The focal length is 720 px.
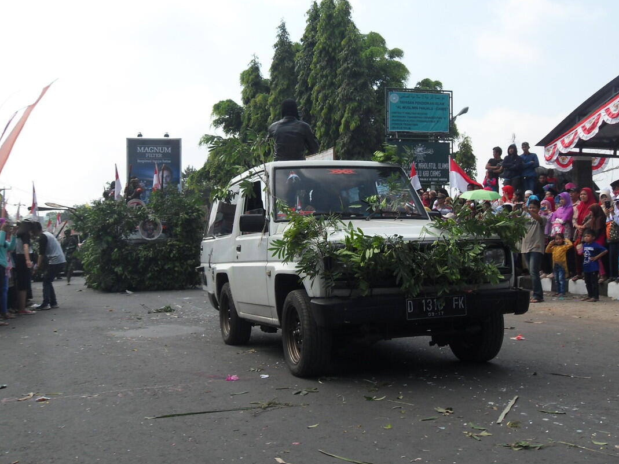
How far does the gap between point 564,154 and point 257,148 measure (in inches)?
422

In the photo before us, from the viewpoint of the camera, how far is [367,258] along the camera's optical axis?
18.1ft

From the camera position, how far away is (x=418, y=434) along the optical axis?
4.45m

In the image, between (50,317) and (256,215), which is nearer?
(256,215)

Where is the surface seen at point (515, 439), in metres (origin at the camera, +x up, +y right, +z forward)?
(-1.24, 1.22, 4.25)

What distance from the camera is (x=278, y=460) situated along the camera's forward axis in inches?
161

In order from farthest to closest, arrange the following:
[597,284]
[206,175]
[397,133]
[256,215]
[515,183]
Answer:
[206,175], [397,133], [515,183], [597,284], [256,215]

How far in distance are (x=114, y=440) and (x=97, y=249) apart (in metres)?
14.5

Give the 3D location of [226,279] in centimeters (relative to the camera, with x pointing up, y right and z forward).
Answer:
(-57, -99, 862)

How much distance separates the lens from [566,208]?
14.0m

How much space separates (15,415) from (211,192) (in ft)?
11.5

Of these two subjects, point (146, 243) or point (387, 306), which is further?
point (146, 243)

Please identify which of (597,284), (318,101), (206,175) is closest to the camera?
(597,284)

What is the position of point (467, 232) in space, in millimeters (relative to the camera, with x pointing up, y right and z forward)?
(-7, 1336, 6046)

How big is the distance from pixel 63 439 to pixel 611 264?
11.0m

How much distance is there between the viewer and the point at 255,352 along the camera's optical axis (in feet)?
26.5

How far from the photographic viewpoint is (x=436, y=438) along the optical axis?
4.34 m

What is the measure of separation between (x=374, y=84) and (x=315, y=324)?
1539 inches

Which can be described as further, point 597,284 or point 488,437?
point 597,284

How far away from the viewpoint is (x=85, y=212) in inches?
747

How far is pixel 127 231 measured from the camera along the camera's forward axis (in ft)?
60.8

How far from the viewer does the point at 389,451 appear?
415cm

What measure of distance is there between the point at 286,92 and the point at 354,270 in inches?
1563
